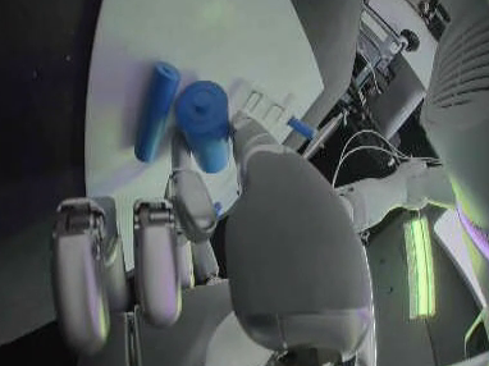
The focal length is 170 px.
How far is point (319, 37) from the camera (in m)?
0.165
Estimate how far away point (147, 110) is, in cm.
8.3
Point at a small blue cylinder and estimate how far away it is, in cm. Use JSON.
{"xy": [165, 79], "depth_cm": 7.4}
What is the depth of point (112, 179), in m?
0.111
